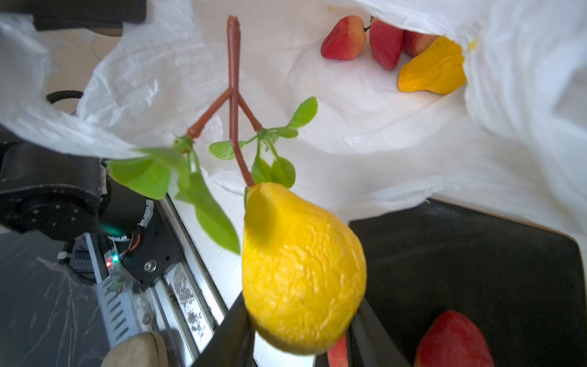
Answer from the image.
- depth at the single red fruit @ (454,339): 161 mm
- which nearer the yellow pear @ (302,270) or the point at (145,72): the yellow pear @ (302,270)
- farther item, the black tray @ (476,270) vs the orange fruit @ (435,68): the orange fruit
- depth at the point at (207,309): 243 mm
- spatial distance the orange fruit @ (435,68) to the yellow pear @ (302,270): 290 mm
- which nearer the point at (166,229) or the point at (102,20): the point at (102,20)
